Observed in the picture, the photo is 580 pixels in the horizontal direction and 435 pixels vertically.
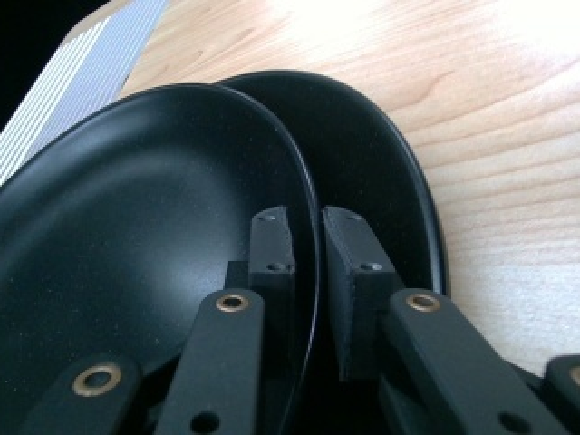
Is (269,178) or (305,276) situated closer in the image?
(305,276)

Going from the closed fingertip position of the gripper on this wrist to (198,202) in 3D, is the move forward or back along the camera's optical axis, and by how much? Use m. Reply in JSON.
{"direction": "forward", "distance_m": 0.057}

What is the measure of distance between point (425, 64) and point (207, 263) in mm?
127

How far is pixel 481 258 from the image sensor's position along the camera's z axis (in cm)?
12.3

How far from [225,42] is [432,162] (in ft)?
0.678

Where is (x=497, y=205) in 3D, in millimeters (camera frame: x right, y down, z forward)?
(66, -4, 128)

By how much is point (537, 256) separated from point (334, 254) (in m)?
0.069

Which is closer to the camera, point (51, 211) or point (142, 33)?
point (51, 211)

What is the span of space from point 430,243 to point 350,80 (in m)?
0.132

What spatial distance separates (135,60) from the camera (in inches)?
14.99

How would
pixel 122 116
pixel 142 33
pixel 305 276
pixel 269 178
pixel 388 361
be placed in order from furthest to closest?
pixel 142 33 > pixel 122 116 > pixel 269 178 > pixel 305 276 > pixel 388 361

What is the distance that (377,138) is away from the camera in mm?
106

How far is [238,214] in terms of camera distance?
15.3cm

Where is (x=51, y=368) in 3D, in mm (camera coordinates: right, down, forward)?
(-100, 64, 160)

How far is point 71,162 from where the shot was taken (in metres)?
0.208

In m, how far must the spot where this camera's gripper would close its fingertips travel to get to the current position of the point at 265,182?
0.037

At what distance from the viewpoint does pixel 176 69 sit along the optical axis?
0.316 m

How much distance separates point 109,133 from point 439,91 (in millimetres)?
161

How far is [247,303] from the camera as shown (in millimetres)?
68

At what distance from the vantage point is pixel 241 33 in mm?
285

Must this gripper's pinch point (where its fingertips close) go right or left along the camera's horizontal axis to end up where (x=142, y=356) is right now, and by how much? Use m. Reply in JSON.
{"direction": "left", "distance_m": 0.057}

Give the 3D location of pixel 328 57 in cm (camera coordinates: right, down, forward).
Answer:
(2.1, -8.7, 21.5)

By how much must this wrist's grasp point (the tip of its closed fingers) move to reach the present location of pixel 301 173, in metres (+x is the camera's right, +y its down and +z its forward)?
(-0.001, -0.019, 0.001)

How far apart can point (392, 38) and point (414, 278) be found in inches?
5.89

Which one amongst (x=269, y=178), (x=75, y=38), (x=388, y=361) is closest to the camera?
(x=388, y=361)

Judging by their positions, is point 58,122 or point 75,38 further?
point 75,38

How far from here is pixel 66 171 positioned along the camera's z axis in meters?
0.208
